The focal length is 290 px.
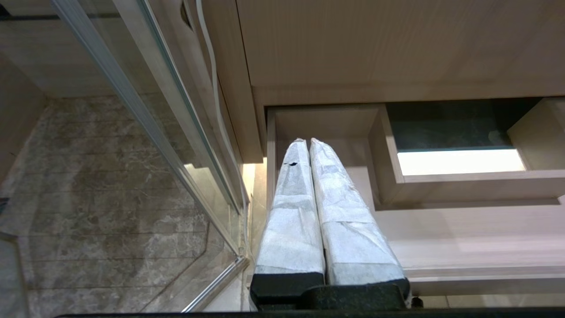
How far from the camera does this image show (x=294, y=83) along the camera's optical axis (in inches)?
22.79

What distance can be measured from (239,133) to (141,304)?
551 mm

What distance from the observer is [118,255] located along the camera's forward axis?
869mm

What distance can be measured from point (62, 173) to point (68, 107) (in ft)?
1.10

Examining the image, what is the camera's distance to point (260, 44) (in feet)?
1.62

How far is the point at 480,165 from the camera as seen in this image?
0.78 metres

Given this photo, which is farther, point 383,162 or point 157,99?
point 383,162

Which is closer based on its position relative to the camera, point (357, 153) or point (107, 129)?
point (357, 153)

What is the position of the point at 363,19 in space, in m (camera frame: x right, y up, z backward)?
(0.128, 0.233, -0.457)

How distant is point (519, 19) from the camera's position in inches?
18.32

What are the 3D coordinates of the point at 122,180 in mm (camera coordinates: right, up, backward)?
(-564, -52, -1010)

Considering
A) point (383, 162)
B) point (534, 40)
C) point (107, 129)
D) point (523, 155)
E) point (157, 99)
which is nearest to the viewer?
point (157, 99)

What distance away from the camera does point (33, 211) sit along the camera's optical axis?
3.159 feet

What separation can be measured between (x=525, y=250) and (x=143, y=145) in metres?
1.18

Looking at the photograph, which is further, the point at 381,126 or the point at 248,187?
the point at 248,187

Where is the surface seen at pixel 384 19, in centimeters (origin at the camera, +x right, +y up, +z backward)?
(16.0, 23.3, -45.8)

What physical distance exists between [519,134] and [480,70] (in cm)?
33.7

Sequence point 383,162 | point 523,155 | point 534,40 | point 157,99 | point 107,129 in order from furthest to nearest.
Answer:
point 107,129 → point 523,155 → point 383,162 → point 534,40 → point 157,99

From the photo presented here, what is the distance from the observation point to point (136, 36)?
325 mm

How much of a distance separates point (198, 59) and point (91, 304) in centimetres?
76.9

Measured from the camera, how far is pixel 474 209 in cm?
68.1

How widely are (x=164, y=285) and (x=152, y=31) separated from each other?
0.71m

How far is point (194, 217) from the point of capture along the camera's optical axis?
93.6cm
